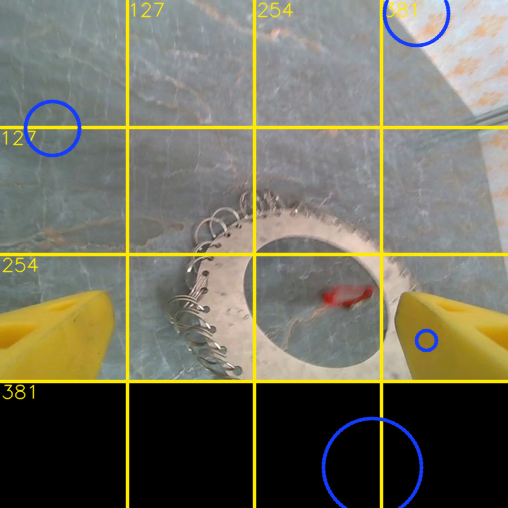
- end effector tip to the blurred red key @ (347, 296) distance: 21.2 centimetres
